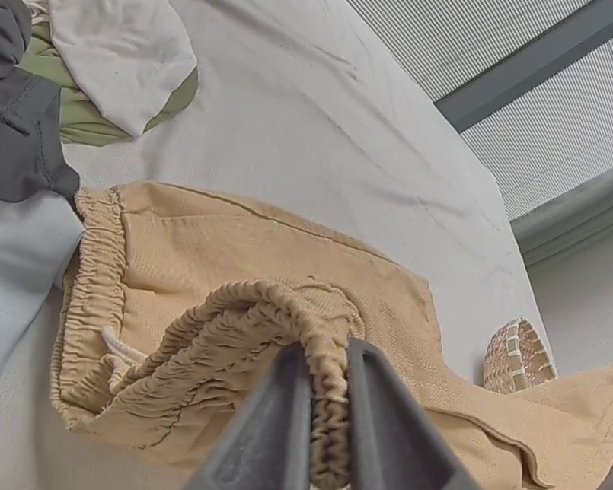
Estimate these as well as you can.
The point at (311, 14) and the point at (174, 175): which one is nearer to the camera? The point at (174, 175).
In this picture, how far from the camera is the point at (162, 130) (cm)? 31.5 cm.
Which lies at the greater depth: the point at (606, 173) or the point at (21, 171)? The point at (606, 173).
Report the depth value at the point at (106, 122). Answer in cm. 26.6 cm.
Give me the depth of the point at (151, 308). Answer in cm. 22.1 cm.
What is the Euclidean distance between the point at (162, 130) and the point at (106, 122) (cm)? 5.7 cm.
